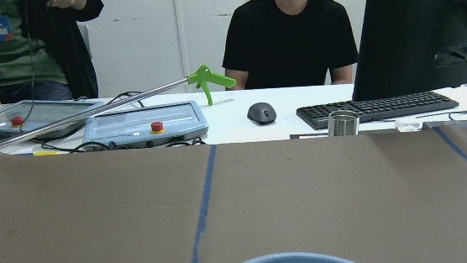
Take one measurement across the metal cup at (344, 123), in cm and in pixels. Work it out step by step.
Real span: about 5.7 cm
Opposite edges: (327, 123), (359, 123)
Span in pixels = 359 - 327 = 32 px
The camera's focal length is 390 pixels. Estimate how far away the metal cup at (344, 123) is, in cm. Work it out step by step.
Depth = focal length * real span / span in pixels = 390 * 5.7 / 32 = 69.5 cm
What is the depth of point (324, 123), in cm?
99.0
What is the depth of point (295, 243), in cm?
43.4
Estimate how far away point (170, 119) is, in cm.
100.8
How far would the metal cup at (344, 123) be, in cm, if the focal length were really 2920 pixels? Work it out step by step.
Depth = focal length * real span / span in pixels = 2920 * 5.7 / 32 = 520.1 cm
